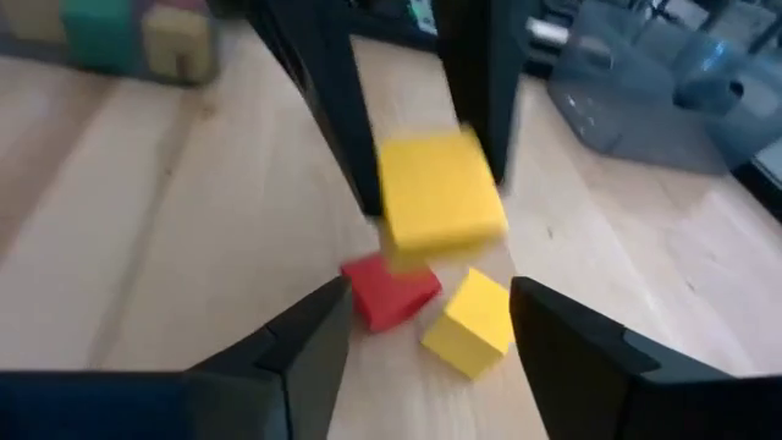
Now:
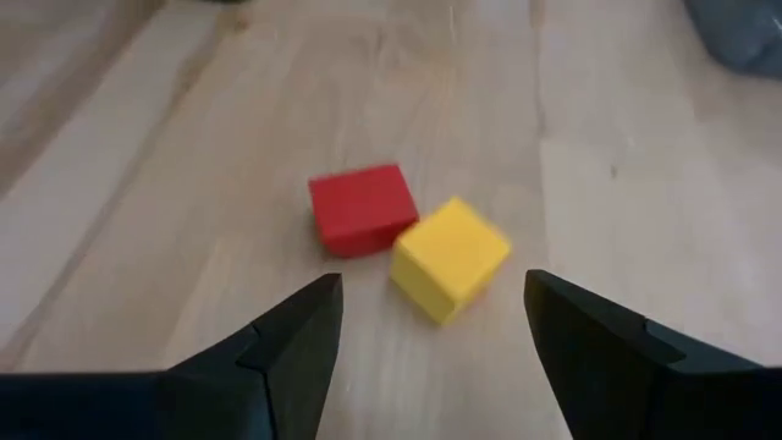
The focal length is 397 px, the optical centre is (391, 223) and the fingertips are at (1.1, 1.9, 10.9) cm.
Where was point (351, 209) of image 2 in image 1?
[387, 286]
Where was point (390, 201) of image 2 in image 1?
[418, 276]
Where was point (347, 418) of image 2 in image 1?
out of view
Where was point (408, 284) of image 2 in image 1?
[441, 347]
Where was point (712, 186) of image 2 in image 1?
[613, 238]
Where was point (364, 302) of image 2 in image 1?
[404, 369]
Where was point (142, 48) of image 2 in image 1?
[106, 130]
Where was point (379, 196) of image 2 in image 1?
[406, 272]
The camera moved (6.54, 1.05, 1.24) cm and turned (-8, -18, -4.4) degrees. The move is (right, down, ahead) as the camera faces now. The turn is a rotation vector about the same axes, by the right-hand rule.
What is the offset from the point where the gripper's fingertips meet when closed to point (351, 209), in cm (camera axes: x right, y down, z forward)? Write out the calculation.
Match in image 1: (387, 286)
Lens distortion: small
Without the rotation = (387, 286) rotated by (8, 18, 4.4) degrees = (512, 236)
Disparity in x = 512 - 351 = 161 px
Pixels from centre = 512 - 391 = 121 px
Depth = (focal length * move right - pixels from centre * move ahead) / disparity = (397 * 6.54 - 121 * 1.24) / 161 = (2596.38 - 150.04) / 161 = 2446.34 / 161 = 15.2 cm
Right of the camera = (x - centre x) * depth / focal length = (351 - 391) * 15.2 / 397 = -1.5 cm
Down from the camera = (y - centre y) * depth / focal length = (209 - 223) * 15.2 / 397 = -0.5 cm
Offset = (right, down, depth) - fingertips = (-1.5, -0.5, 15.2) - (1.1, 1.9, 10.9) = (-2.6, -2.4, 4.3) cm
If I closed now, would that point be between the fingertips? no
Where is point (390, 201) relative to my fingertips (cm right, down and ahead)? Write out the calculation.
Match in image 1: (418, 276)
Lens distortion: small
Without the rotation = (418, 276) rotated by (8, 18, 4.4) degrees = (547, 229)
Disparity in x = 547 - 390 = 157 px
Pixels from centre = 547 - 391 = 156 px
Depth = (focal length * move right - pixels from centre * move ahead) / disparity = (397 * 6.54 - 156 * 1.24) / 157 = (2596.38 - 193.44) / 157 = 2402.94 / 157 = 15.3 cm
Right of the camera = (x - centre x) * depth / focal length = (390 - 391) * 15.3 / 397 = 0.0 cm
Down from the camera = (y - centre y) * depth / focal length = (201 - 223) * 15.3 / 397 = -0.8 cm
Offset = (right, down, depth) - fingertips = (0.0, -0.8, 15.3) - (1.1, 1.9, 10.9) = (-1.1, -2.7, 4.4) cm
If I closed now, would that point be between the fingertips? no
